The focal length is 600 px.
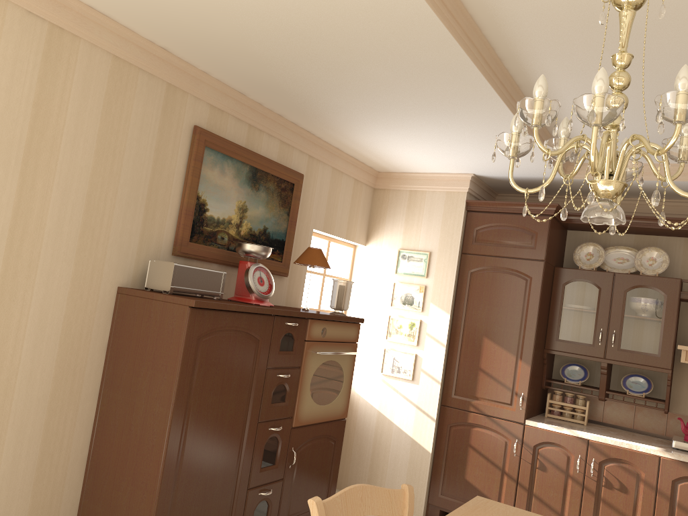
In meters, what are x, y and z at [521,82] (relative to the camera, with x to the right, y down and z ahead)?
(0.85, -0.84, 2.86)

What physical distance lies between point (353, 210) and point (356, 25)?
2321 millimetres

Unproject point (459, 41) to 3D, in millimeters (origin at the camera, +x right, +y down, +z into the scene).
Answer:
(449, -845, 2323)

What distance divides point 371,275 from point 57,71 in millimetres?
2808

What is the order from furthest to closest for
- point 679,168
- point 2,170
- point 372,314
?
point 372,314
point 2,170
point 679,168

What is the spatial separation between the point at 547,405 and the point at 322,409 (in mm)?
1763

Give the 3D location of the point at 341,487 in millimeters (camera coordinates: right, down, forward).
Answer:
(-18, 1767, 4589)

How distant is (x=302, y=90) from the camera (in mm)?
3135

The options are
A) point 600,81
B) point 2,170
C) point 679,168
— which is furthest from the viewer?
point 2,170

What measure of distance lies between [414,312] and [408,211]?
783 millimetres

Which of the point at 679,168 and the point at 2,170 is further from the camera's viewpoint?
the point at 2,170

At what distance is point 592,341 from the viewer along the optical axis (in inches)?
163

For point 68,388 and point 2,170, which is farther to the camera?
point 68,388

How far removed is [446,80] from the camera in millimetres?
2713

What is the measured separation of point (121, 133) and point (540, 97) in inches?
80.4

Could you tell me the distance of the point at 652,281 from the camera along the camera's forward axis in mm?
3999

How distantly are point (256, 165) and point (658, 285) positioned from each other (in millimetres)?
2747

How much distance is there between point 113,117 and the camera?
2.70 meters

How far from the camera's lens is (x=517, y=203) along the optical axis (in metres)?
4.20

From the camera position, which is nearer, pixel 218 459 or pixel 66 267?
pixel 66 267

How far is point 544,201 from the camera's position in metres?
4.72

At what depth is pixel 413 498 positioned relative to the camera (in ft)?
6.80

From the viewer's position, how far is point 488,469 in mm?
4087
